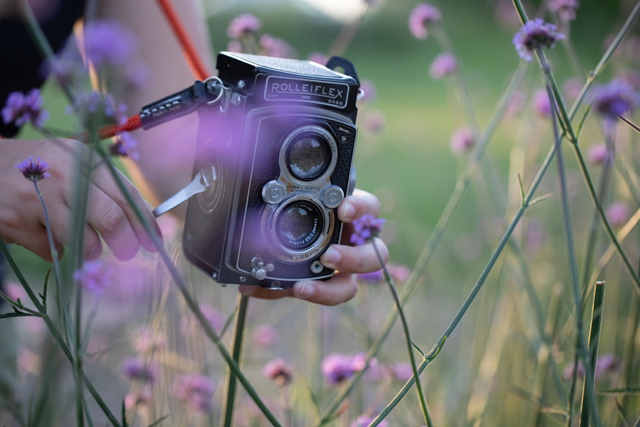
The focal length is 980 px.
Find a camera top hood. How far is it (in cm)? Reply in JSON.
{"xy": [290, 80], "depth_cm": 55.5}
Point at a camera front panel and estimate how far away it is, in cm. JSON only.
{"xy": [292, 193], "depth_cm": 57.4}
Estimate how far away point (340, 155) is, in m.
0.583
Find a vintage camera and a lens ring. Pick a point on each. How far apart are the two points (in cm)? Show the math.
Vintage camera: pixel (273, 169), depth ≈ 56.7 cm
Lens ring: pixel (308, 154), depth ≈ 57.6 cm
Difference in the image plane ≈ 2.2 cm
Depth difference = 57.6 − 56.7 = 0.9 cm
Distance = √(difference in the image plane² + depth difference²) = √(2.2² + 0.9²) = 2.4 cm
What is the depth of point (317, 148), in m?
0.577
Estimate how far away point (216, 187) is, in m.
0.586
